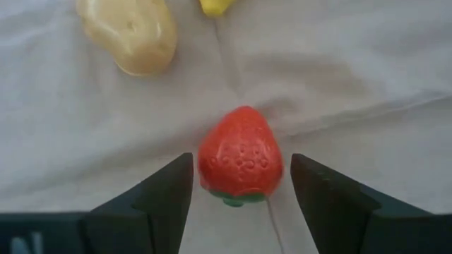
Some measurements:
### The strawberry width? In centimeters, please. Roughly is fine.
For the strawberry, the width is 4 centimetres.

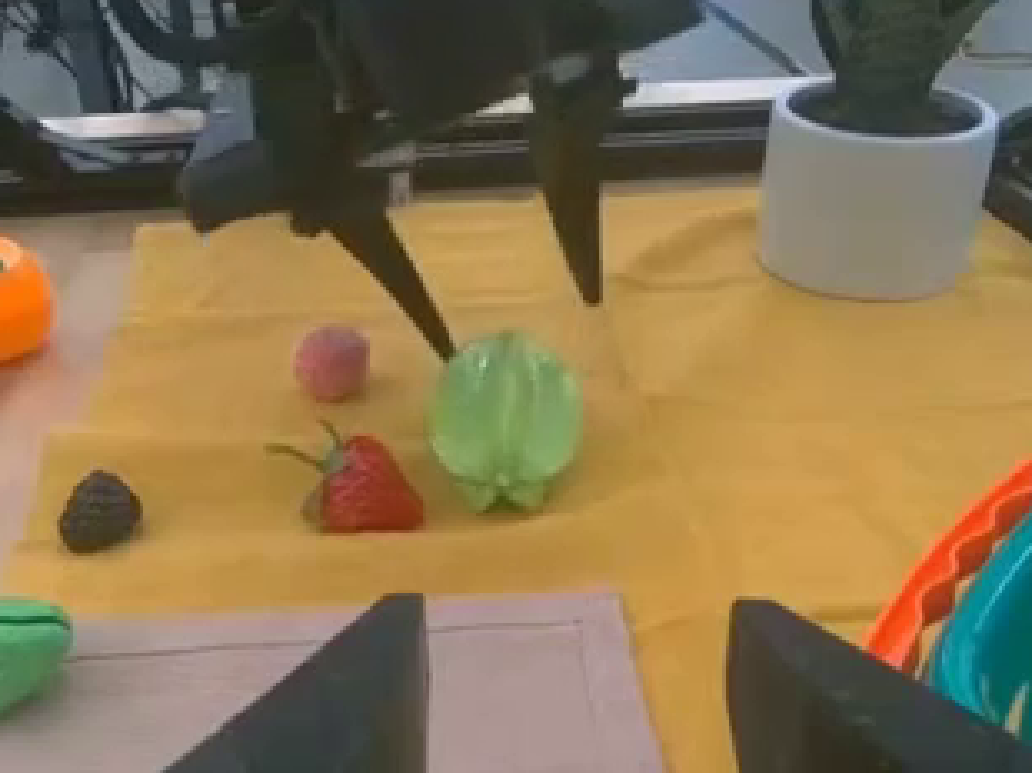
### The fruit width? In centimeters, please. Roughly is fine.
For the fruit, the width is 5 centimetres.

